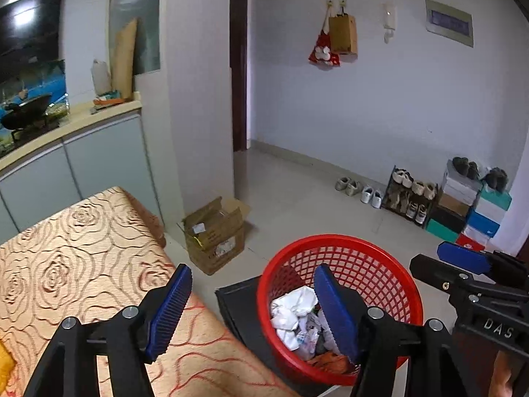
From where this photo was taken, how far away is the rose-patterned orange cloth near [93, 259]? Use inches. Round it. 10 inches
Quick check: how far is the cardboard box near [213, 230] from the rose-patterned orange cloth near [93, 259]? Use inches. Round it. 28 inches
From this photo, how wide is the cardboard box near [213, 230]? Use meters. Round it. 0.37 meters
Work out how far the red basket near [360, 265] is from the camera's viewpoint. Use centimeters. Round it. 30 centimeters
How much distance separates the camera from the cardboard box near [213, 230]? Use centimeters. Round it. 96 centimeters
